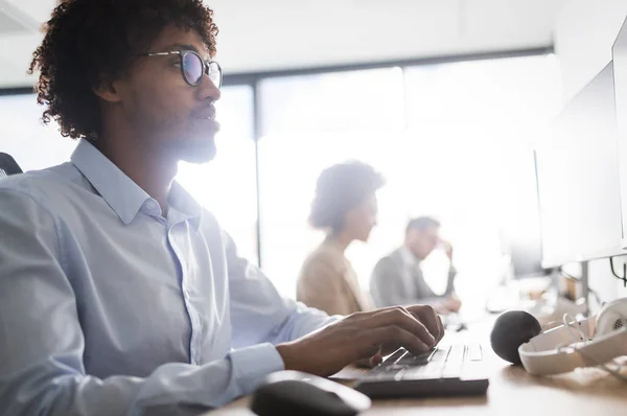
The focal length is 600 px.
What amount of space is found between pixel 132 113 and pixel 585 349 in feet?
3.38

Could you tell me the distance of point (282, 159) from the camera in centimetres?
526

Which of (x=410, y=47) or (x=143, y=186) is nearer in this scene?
(x=143, y=186)

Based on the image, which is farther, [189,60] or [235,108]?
[235,108]

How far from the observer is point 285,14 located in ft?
13.9

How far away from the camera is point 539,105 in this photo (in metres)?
4.97

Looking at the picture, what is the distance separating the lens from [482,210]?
16.2 feet

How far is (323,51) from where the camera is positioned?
494cm

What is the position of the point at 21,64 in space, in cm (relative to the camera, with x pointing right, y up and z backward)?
(-236, 116, -489)

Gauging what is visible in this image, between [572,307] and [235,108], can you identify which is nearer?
[572,307]

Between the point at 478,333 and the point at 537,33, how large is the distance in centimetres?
350

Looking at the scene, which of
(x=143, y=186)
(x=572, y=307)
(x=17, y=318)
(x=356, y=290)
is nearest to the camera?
(x=17, y=318)

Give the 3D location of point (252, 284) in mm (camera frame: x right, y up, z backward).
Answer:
(-146, -184, -1442)

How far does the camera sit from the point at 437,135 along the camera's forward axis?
5109 millimetres

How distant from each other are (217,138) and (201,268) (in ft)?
1.11

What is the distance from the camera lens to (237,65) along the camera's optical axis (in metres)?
5.16

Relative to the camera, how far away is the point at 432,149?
5.09m

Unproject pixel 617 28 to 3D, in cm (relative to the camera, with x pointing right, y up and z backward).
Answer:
(148, 87, -294)

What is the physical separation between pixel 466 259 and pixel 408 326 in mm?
4046

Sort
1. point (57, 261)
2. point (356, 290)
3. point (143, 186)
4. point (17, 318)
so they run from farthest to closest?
point (356, 290) > point (143, 186) > point (57, 261) > point (17, 318)

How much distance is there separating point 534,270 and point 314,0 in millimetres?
2263

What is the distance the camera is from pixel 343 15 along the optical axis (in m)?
4.29

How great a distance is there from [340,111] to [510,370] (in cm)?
442
